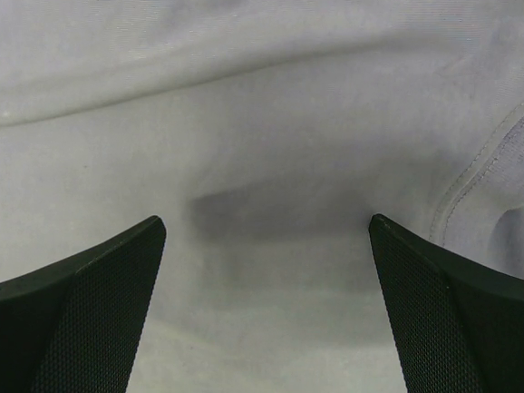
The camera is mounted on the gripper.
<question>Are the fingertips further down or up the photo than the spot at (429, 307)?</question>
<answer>Up</answer>
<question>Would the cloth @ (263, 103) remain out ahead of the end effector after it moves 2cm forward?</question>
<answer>Yes</answer>
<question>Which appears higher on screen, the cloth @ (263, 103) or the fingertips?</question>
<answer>The cloth @ (263, 103)</answer>
